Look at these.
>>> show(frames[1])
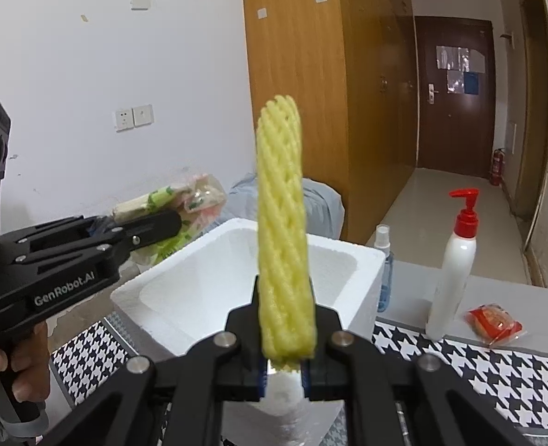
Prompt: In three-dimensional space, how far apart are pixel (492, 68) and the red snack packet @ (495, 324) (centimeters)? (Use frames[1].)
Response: Approx. 362.9 cm

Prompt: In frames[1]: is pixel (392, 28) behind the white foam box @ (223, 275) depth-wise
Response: Yes

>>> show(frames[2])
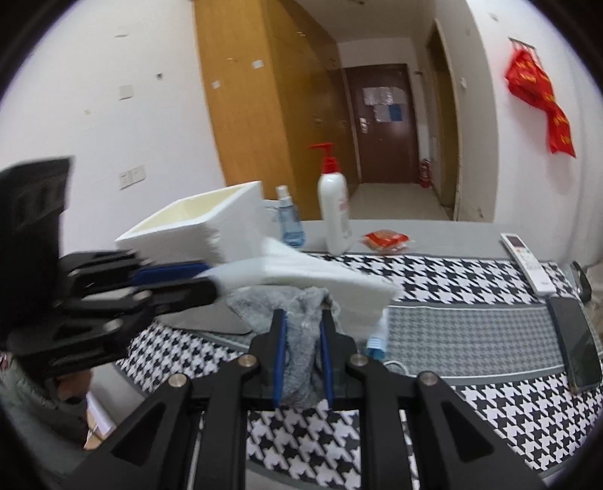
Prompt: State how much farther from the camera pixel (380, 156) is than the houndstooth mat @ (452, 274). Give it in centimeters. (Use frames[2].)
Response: Approx. 305.6 cm

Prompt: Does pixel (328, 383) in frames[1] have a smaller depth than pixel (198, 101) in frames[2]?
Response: Yes

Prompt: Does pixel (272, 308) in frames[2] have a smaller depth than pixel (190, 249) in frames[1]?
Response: Yes

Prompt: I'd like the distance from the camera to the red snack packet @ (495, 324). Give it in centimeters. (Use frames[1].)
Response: Approx. 27.8 cm

